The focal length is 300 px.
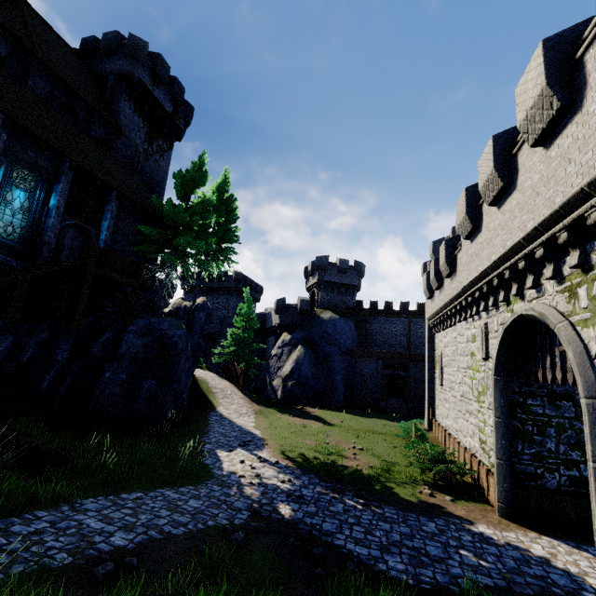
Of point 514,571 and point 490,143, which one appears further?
point 490,143

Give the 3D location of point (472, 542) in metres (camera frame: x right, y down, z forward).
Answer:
(4.88, 6.83, 8.33)

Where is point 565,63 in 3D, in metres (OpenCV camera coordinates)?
(5.82, -5.09, 6.48)

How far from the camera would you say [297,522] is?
8555 millimetres

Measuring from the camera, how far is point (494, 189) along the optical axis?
9.66m

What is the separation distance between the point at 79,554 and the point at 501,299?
42.5 ft

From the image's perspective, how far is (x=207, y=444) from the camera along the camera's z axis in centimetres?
1482

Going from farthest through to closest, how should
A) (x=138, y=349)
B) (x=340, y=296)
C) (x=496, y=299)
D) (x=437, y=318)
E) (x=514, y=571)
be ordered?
(x=340, y=296)
(x=437, y=318)
(x=138, y=349)
(x=496, y=299)
(x=514, y=571)

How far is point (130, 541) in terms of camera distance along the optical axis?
20.0 feet

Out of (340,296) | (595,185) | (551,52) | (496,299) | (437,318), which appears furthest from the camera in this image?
(340,296)

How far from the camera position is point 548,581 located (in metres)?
7.00

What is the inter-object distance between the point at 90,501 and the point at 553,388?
1462cm

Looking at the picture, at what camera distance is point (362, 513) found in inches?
370

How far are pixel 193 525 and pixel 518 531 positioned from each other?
963cm

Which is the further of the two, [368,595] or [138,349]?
[138,349]

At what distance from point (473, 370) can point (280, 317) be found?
26134 mm

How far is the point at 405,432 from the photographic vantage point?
19.1 meters

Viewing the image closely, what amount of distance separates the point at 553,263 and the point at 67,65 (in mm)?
28939

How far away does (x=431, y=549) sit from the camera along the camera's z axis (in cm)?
783

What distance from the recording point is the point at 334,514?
30.2ft

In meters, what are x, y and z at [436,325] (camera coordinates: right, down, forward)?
(10.11, 2.01, 21.78)

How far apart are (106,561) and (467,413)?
14.9 metres
